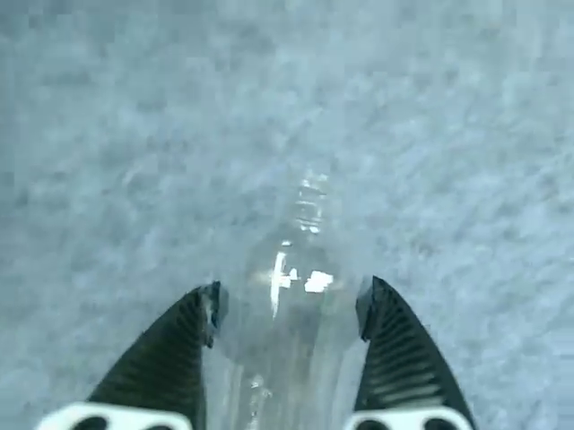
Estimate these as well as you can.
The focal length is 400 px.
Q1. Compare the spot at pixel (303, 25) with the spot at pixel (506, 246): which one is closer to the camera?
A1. spot at pixel (303, 25)

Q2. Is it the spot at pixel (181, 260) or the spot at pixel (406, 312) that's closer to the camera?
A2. spot at pixel (406, 312)

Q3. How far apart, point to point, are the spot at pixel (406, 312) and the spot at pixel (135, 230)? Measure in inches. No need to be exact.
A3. 3

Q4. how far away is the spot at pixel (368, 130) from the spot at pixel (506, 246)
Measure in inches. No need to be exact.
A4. 2

